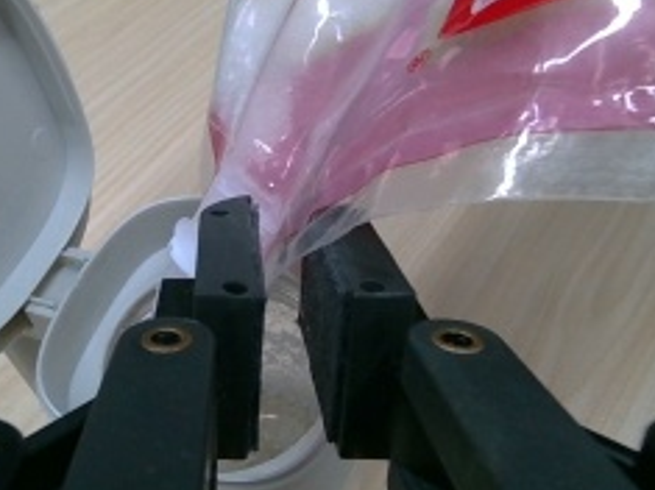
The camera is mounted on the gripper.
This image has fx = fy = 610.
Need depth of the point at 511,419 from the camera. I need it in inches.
2.6 inches
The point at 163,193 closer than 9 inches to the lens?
Nope
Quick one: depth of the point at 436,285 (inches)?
10.6 inches
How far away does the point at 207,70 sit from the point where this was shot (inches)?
15.0 inches
